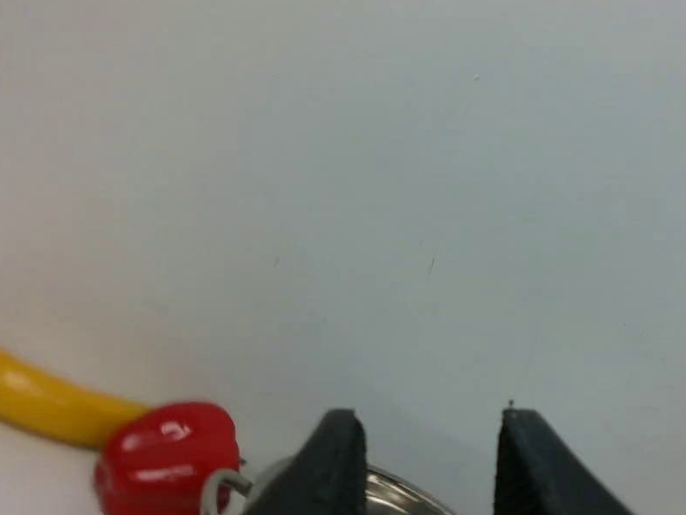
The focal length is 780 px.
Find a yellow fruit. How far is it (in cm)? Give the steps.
Location: (27, 397)
Edges: (14, 425), (40, 371)
Apparent size = √((40 - 14)² + (425 - 371)²) = 60 px
Real size ≈ 3.6 cm
Distance = focal length × real size / apparent size = 780 × 3.6 / 60 = 46.8 cm
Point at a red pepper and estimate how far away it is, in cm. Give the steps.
Location: (165, 452)
Edges: (95, 467), (239, 467)
Apparent size = 239 - 95 = 144 px
Real size ≈ 8.6 cm
Distance = focal length × real size / apparent size = 780 × 8.6 / 144 = 46.6 cm
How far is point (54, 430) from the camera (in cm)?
48.9
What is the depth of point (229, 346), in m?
0.58
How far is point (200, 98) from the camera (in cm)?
51.8
